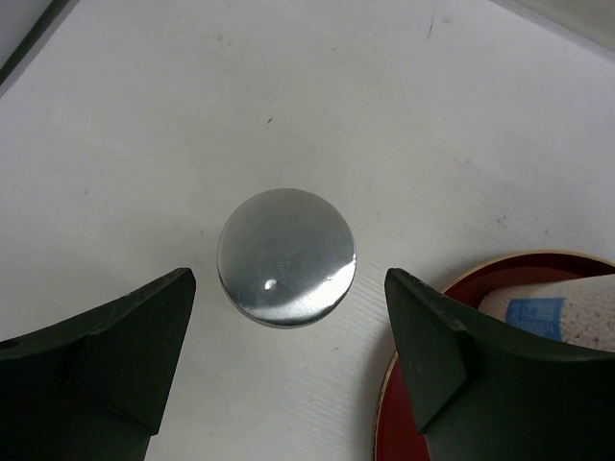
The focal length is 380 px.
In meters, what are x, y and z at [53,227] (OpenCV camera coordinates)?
(-0.193, -0.007, 0.290)

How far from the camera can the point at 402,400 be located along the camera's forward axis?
11.26 inches

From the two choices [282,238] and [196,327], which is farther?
[196,327]

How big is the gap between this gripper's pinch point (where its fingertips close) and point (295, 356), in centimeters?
15.8

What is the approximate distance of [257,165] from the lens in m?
0.31

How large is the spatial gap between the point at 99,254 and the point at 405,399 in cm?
26.3

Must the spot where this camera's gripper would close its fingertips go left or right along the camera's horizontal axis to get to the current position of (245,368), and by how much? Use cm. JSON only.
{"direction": "left", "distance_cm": 3.7}

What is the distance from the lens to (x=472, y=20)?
361 millimetres

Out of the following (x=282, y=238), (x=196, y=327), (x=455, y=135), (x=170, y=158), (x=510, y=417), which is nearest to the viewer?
(x=510, y=417)

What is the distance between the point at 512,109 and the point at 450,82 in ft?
0.21

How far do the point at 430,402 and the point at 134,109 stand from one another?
315mm

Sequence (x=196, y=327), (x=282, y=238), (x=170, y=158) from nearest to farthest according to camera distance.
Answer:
(x=282, y=238)
(x=196, y=327)
(x=170, y=158)

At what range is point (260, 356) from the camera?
28.6 centimetres

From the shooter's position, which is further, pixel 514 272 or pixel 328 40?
pixel 328 40

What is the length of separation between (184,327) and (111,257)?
181 mm

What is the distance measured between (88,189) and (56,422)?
0.888 ft

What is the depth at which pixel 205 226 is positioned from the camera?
0.30 metres

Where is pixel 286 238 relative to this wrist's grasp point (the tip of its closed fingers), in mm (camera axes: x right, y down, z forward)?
(-1, -15, 3)

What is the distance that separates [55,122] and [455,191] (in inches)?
13.47

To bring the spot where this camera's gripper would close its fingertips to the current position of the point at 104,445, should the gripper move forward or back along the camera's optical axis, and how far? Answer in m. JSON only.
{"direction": "back", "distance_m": 0.065}

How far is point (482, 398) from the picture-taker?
71mm

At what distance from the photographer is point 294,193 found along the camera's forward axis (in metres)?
0.16

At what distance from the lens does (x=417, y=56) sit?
0.35 m

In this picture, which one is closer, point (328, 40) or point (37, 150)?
point (37, 150)

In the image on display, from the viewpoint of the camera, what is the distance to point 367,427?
28.3cm

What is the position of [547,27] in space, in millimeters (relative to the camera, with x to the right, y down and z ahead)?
(245, -207, 369)

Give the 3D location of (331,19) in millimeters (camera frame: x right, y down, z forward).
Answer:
(29, -202, 347)
